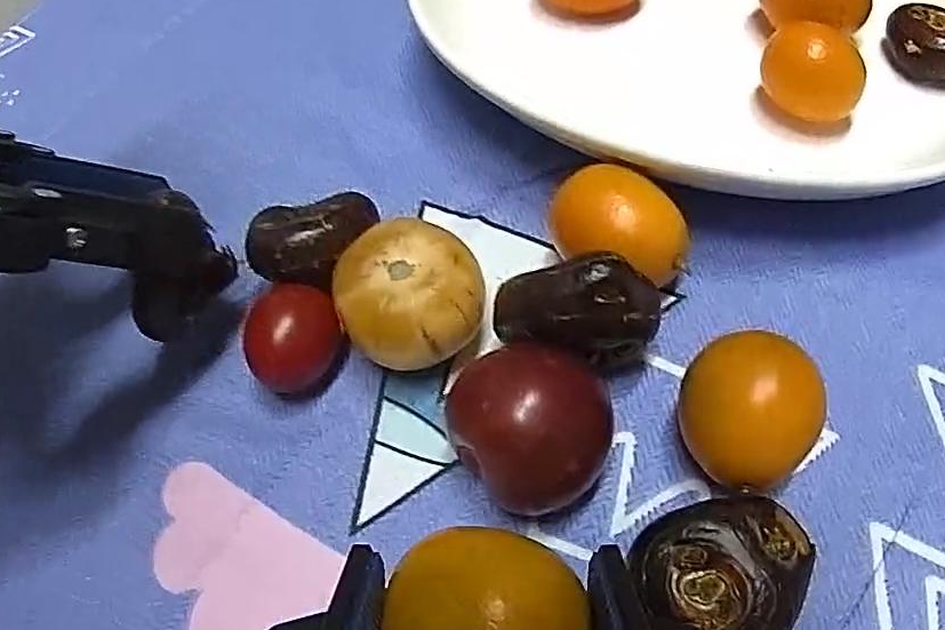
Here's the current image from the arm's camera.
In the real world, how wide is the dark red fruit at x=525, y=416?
0.035 metres
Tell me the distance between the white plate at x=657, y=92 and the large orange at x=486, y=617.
0.200 metres
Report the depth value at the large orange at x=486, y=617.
0.105 metres
